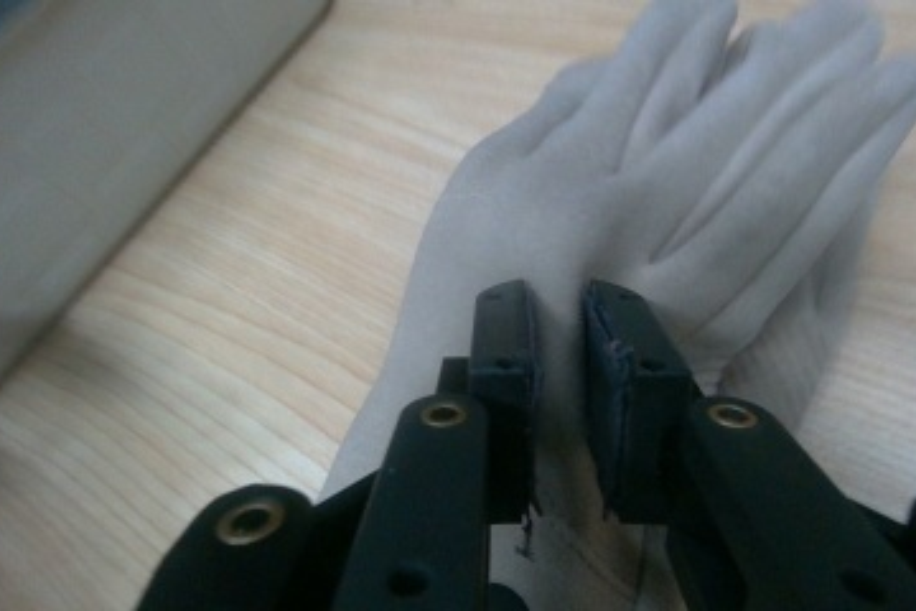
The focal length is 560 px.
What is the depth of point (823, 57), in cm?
12.6
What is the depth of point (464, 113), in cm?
20.3
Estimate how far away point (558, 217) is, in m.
0.106
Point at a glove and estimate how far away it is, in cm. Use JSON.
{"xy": [678, 182], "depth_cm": 11.4}
